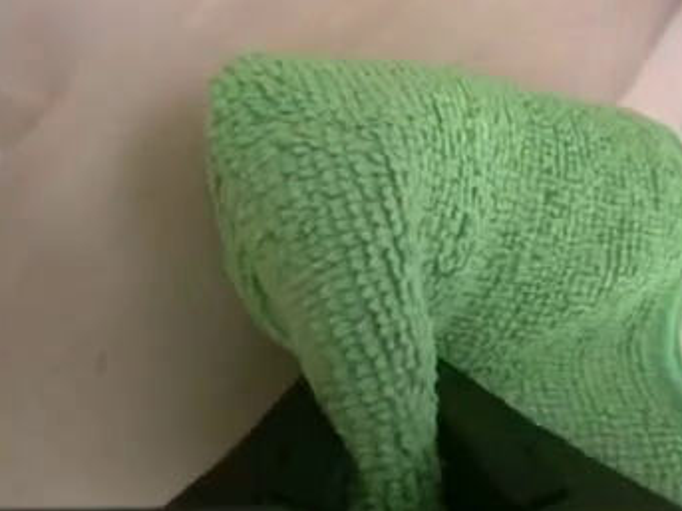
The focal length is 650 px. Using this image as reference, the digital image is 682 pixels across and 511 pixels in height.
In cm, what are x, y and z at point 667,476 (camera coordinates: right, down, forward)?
(5.9, 4.0, 11.8)

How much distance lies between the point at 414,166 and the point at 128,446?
0.198ft

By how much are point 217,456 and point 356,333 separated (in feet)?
0.14

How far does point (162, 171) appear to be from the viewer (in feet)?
0.32

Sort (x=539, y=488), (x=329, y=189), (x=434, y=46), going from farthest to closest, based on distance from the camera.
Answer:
(x=434, y=46) > (x=329, y=189) > (x=539, y=488)

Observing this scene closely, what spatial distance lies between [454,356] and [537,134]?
0.130 ft

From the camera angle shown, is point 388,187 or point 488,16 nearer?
point 388,187

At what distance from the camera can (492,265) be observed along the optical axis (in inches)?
4.14

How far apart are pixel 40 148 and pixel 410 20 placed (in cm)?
7.2

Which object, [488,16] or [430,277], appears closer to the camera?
[430,277]

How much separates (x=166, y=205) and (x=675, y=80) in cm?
15.0

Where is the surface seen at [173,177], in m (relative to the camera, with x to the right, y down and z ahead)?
(-0.026, -0.012, 0.099)

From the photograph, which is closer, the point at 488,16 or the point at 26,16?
the point at 26,16

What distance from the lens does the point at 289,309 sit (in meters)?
0.08

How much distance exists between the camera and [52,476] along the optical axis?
0.301 feet

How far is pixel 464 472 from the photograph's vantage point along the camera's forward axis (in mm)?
76

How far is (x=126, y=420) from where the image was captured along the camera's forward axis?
0.320ft

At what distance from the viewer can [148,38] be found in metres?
0.10

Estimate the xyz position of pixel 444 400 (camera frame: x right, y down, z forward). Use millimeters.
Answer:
(14, 19, 86)

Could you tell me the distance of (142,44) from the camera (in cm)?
9.5

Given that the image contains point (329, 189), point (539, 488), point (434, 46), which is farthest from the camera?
point (434, 46)

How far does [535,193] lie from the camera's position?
0.11 m

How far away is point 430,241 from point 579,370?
0.05 m
